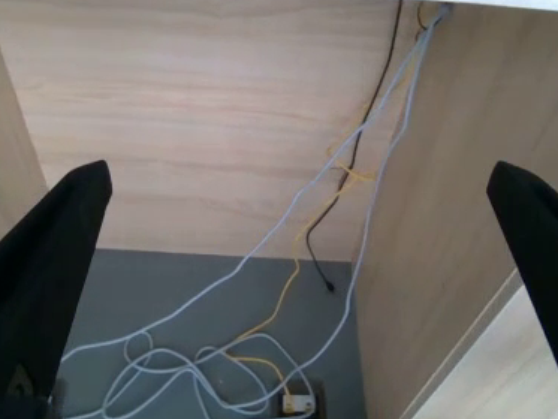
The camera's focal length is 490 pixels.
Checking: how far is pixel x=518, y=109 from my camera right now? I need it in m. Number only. 0.575
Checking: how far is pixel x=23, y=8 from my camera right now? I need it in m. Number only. 0.825
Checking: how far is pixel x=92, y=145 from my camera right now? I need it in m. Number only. 1.046
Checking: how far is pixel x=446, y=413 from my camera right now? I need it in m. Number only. 0.817
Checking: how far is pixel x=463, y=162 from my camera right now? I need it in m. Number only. 0.701
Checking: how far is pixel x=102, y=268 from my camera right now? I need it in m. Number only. 1.263
